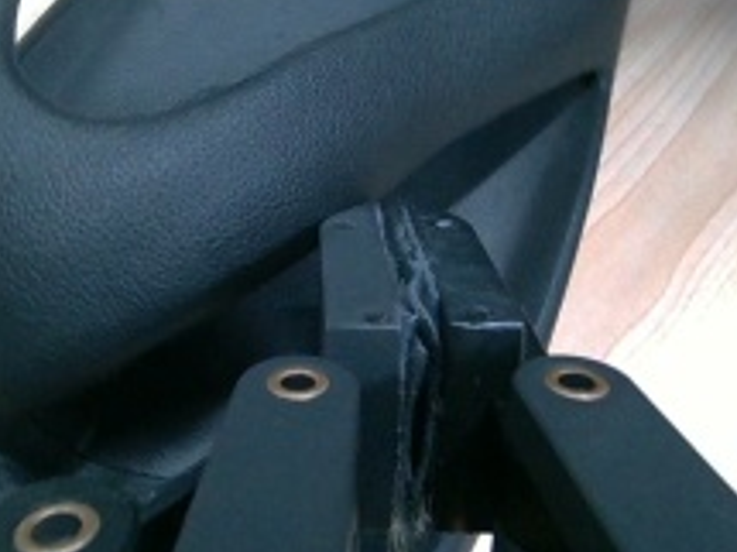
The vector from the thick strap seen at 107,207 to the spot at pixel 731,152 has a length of 17.5 centimetres.
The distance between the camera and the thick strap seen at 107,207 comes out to 8.3 centimetres.
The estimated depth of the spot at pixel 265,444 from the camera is 6.5 centimetres.
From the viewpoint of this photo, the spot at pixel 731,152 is 20.2 centimetres away.
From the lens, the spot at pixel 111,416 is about 11.4 centimetres away.
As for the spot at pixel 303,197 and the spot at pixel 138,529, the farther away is the spot at pixel 303,197.
